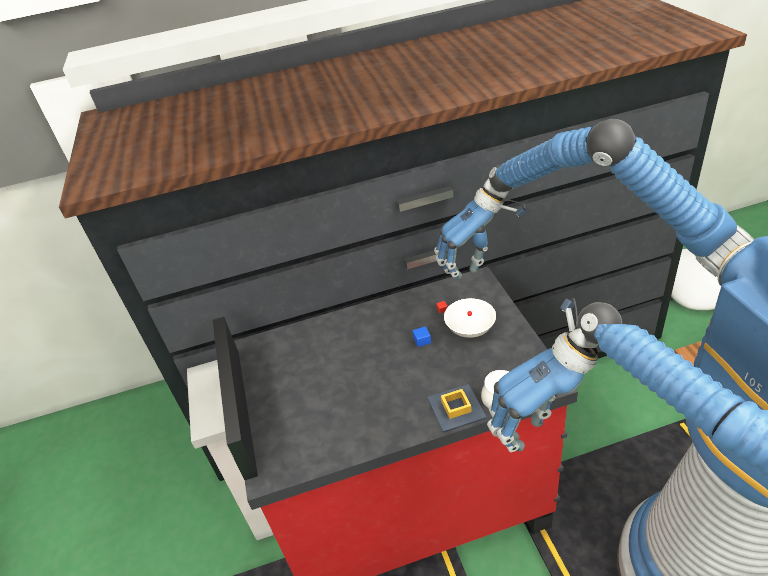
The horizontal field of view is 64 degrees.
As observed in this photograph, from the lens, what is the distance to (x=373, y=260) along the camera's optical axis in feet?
7.48

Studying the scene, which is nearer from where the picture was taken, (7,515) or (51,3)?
(51,3)

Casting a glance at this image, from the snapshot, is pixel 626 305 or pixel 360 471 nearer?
pixel 360 471

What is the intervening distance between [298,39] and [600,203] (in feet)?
4.49

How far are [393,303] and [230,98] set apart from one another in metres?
0.98

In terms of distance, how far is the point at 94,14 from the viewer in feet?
7.29

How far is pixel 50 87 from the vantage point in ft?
7.51

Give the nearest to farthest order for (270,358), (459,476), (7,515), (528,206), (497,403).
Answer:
1. (497,403)
2. (459,476)
3. (270,358)
4. (528,206)
5. (7,515)

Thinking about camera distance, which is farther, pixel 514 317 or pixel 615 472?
pixel 615 472

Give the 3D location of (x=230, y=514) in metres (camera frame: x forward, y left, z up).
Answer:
(2.694, 0.676, -0.997)

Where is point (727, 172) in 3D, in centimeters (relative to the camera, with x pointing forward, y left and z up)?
(366.0, -205.4, 69.1)

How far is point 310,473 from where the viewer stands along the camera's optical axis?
1.79 metres

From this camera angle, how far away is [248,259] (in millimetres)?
2120

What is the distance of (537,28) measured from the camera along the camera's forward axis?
2429 millimetres

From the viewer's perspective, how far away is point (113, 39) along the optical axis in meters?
2.29

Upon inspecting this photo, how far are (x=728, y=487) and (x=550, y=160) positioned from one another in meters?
1.02

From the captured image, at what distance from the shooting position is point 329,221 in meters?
2.12

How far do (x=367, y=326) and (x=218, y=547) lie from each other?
1203mm

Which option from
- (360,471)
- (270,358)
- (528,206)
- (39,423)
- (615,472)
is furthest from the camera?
(39,423)

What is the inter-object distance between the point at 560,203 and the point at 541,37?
64.0cm

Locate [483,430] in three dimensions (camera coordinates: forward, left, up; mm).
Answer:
(1870, -304, -435)

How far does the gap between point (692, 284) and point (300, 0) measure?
2.41 m

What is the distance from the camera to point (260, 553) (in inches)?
100.01
